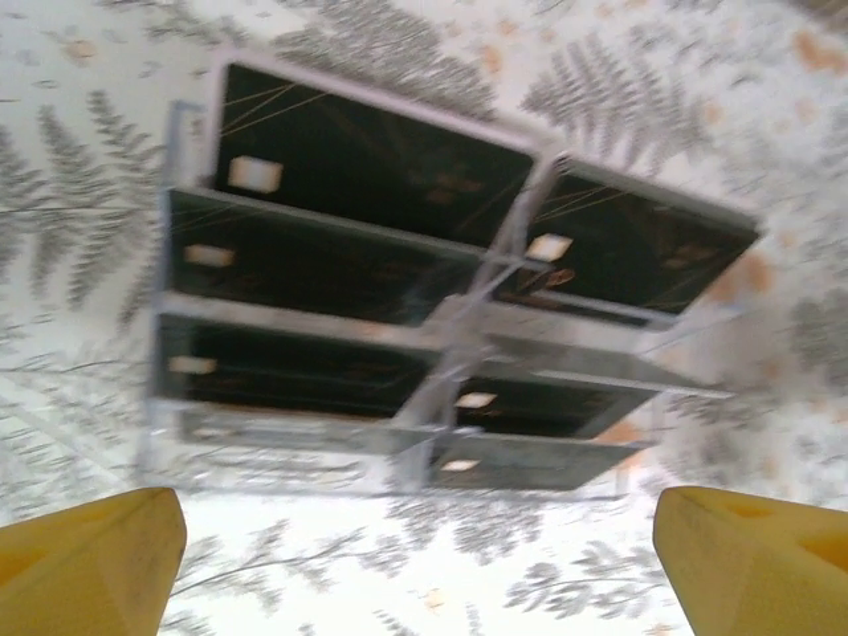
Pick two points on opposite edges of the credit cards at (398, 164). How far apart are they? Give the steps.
True span ≈ 8.3 cm
Edge pixels: (219, 125), (518, 190)
Apparent span = √((518 − 219)² + (190 − 125)²) = 306 px
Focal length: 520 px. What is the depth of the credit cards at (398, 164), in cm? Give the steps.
Depth = focal length × true span ÷ apparent span = 520 × 8.3 ÷ 306 = 14.1 cm
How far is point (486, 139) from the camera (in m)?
0.141
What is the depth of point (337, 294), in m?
0.166
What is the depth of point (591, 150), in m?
0.315
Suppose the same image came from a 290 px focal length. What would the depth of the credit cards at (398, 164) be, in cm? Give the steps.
Depth = focal length × true span ÷ apparent span = 290 × 8.3 ÷ 306 = 7.9 cm
